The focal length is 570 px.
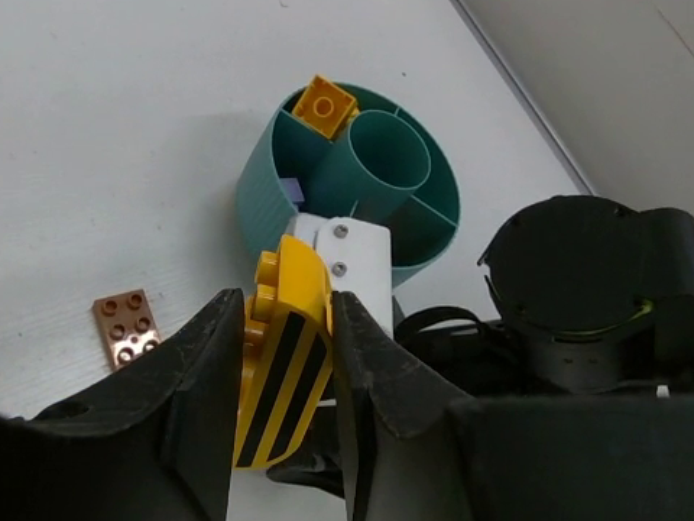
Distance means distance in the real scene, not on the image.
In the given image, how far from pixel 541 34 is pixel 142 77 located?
1.767 feet

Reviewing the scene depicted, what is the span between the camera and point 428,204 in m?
0.427

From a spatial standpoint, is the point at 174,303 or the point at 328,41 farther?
the point at 328,41

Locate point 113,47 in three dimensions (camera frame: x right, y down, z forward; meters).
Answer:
(-0.189, -0.173, 0.438)

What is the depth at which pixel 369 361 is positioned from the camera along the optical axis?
9.5 cm

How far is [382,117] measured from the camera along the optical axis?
377mm

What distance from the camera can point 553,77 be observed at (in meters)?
0.748

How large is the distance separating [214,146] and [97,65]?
110mm

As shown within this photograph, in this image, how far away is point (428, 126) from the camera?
1.929ft

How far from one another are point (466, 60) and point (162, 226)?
0.455 m

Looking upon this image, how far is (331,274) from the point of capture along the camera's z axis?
22.0cm

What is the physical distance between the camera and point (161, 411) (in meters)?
0.071

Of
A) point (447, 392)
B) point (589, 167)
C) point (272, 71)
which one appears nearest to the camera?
point (447, 392)

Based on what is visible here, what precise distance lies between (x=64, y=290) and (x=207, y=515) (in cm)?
29.4

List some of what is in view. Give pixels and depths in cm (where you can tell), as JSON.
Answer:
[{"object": "orange brick", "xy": [321, 106], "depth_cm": 37.5}, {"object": "teal bowl", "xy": [276, 175]}]

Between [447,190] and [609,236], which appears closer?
[609,236]

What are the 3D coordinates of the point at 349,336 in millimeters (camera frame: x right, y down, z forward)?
(0, 14, 109)

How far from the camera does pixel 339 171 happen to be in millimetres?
359
